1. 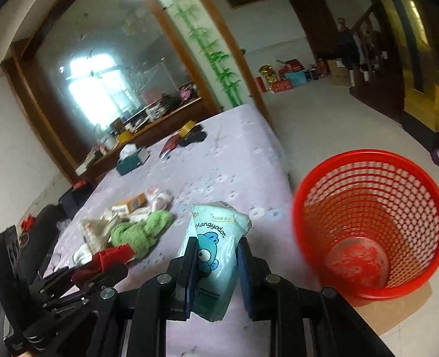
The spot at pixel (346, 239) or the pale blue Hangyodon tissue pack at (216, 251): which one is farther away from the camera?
the spot at pixel (346, 239)
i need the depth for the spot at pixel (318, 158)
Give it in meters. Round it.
1.5 m
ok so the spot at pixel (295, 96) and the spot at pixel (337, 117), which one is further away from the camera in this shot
the spot at pixel (295, 96)
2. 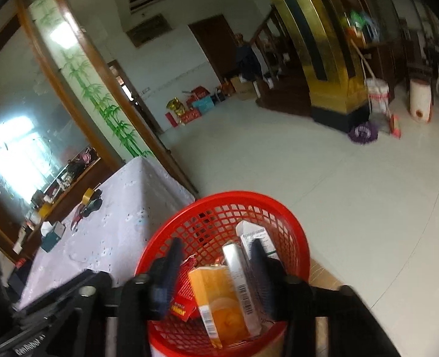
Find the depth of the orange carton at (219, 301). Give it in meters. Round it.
0.2 m
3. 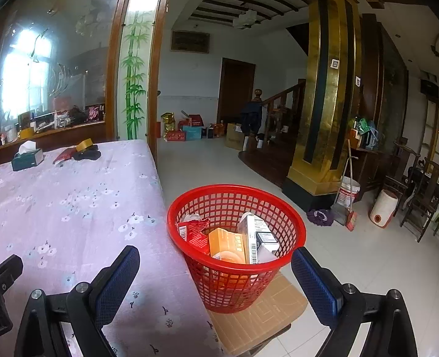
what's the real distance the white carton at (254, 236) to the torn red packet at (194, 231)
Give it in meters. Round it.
0.1 m
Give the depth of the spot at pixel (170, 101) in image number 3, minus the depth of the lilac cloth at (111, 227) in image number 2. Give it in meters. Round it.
3.7 m
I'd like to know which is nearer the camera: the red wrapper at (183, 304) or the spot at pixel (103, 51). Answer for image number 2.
the red wrapper at (183, 304)
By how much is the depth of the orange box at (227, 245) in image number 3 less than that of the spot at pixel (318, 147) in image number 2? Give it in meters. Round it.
1.2 m
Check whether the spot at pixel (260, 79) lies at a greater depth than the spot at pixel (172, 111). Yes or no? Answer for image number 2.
no
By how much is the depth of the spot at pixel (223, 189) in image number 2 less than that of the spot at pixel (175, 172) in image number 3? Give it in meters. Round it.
0.8 m
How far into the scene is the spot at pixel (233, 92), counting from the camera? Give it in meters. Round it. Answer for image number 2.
4.0 m
